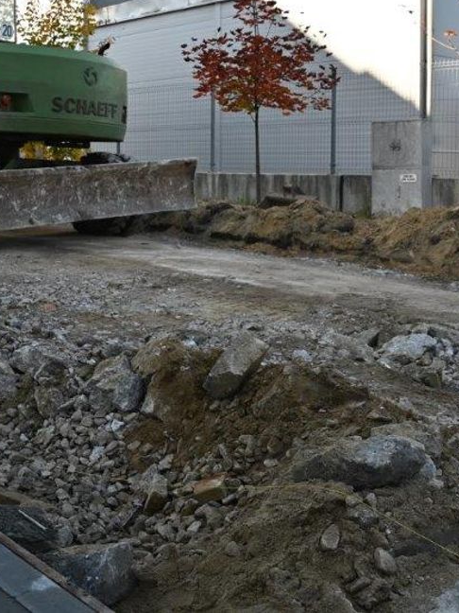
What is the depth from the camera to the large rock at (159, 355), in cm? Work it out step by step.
Edge pixels: (133, 369), (193, 343)
True size across the line of sight ≈ 36.6 cm
Size in the image = √((193 - 133)² + (369 - 343)²) = 65 px
Focal length ≈ 890 px
Distance = focal length × true size / size in the image = 890 × 36.6 / 65 = 501.1 cm
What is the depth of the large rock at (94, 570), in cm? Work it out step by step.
Edge pixels: (42, 557), (133, 557)
True size across the line of sight ≈ 31.9 cm
Size in the image = 133 - 42 = 91 px
Distance = focal length × true size / size in the image = 890 × 31.9 / 91 = 312.0 cm
